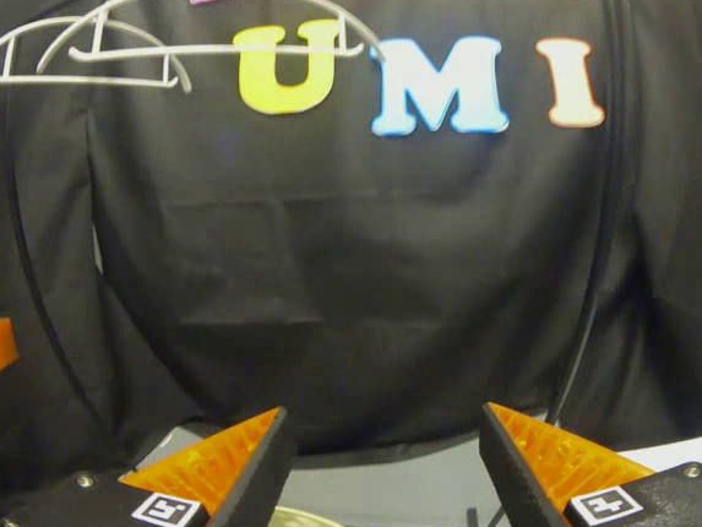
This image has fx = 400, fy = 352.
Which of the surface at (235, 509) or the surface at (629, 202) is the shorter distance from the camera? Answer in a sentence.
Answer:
The surface at (235, 509) is closer to the camera.
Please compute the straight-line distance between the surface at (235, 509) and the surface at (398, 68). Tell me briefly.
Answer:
Close to 105.6 cm.
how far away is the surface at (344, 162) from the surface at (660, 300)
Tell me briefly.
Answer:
About 91.9 cm.
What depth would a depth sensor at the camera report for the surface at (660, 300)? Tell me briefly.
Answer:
Approximately 78.6 cm.
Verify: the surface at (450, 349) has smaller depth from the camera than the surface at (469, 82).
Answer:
No.
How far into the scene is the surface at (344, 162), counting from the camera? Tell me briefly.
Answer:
Around 95.8 cm.
